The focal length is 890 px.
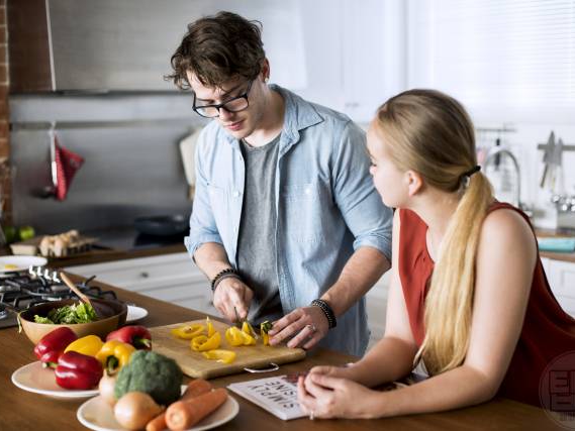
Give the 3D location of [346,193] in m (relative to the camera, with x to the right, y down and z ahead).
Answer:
(0.17, -0.07, 2.64)

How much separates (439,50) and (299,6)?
2.66 ft

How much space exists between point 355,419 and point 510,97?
322 centimetres

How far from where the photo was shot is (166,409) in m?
1.63

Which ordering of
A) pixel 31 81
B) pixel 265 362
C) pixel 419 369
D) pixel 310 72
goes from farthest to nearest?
pixel 310 72 → pixel 31 81 → pixel 419 369 → pixel 265 362

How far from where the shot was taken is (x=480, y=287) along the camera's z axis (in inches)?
70.2

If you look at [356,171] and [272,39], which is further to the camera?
[272,39]

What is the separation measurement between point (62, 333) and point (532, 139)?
3083 mm

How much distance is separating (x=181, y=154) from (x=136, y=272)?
3.54 feet

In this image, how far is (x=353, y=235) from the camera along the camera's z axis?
2.77 m

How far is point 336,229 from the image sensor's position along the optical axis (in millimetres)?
2710

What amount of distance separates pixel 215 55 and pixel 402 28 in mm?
2890

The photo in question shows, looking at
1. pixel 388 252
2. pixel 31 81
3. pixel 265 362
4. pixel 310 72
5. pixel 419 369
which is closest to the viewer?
pixel 265 362

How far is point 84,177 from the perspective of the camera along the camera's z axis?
15.6ft

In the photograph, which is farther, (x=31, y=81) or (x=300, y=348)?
(x=31, y=81)

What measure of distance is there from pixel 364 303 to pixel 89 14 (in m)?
2.11

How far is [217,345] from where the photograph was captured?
2176mm

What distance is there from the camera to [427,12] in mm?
4942

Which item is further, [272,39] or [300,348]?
[272,39]

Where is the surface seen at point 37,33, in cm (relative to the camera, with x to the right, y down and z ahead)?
(-116, -84, 415)

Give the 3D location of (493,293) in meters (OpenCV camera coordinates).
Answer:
(0.41, 0.15, 1.76)

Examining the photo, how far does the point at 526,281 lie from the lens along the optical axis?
1777 millimetres

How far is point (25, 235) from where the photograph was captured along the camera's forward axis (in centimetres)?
434
